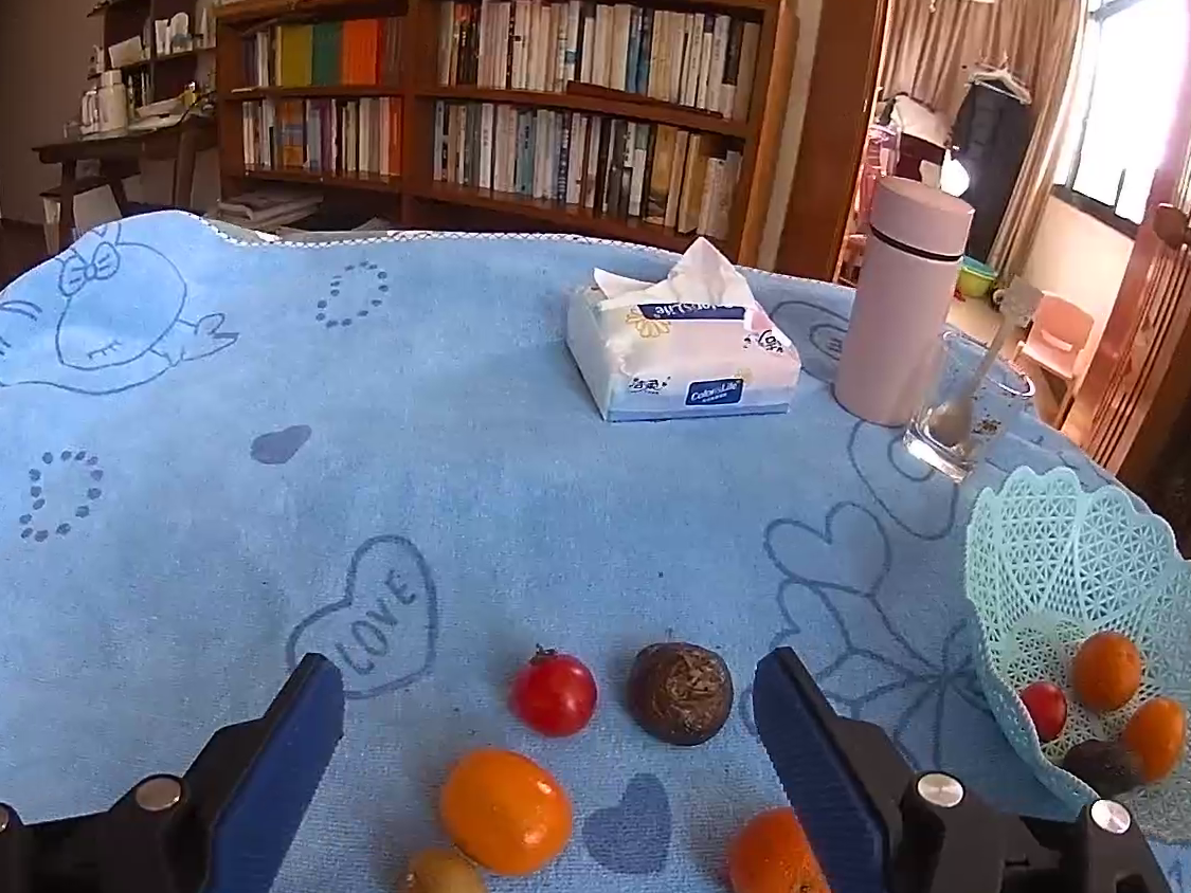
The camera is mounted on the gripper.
If the image is cropped to the columns between its left edge and the pink flask's center, is the tissue pack's center inside the crop?
=> yes
If the pink flask should be pushed away from the tissue pack, do the fingers go on its left or right side in the camera image?
=> left
